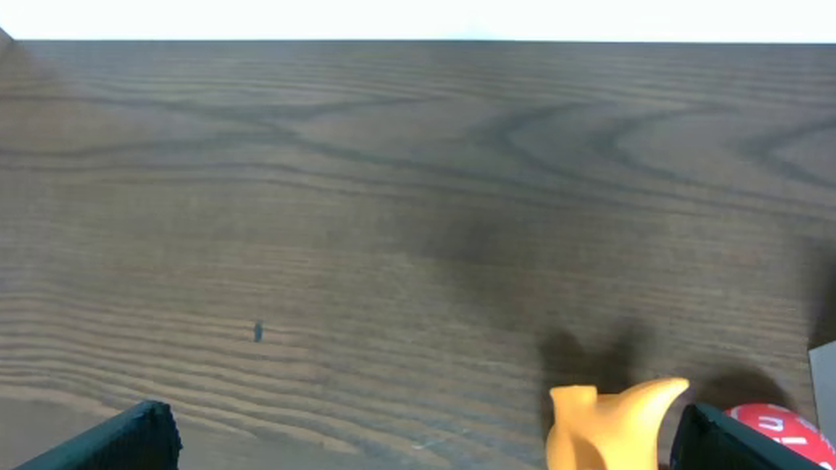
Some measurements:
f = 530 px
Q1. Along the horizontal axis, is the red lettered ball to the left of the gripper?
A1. no

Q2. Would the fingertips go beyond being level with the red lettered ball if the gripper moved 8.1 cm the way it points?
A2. no

